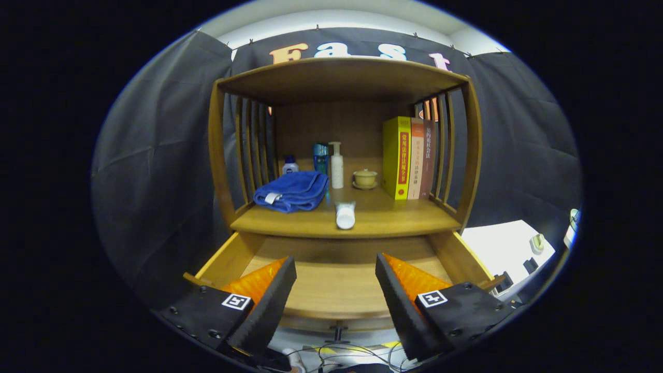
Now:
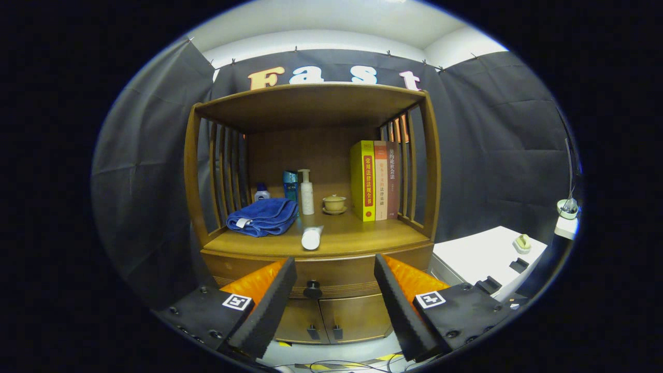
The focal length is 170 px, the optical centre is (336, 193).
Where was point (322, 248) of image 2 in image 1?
[356, 228]
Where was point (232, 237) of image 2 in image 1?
[261, 213]
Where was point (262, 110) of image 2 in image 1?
[291, 82]
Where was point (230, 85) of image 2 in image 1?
[251, 62]
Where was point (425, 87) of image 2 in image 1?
[456, 70]
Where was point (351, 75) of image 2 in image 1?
[379, 52]
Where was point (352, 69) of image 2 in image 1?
[380, 47]
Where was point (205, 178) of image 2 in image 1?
[230, 152]
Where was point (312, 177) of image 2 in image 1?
[343, 151]
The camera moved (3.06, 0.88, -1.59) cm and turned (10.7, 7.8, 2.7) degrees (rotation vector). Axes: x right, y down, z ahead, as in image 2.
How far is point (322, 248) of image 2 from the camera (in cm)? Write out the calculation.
Match in image 1: (356, 228)
Lens distortion: too large to triangulate
Depth by eye ≈ 35.4 cm
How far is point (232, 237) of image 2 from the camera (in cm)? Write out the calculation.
Match in image 1: (261, 213)
Lens distortion: too large to triangulate
Depth by eye ≈ 40.1 cm
